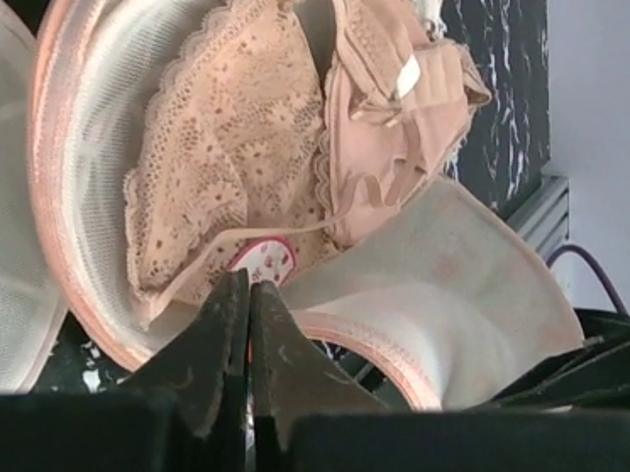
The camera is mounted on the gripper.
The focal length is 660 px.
| bag (x, y) | x=58, y=82 |
| the small white tag seen at x=402, y=80 distance from viewpoint | 33 cm |
| range to the round pink-printed label | 29 cm |
| depth of point x=414, y=159 | 36 cm |
| point x=580, y=107 distance from lens | 75 cm |
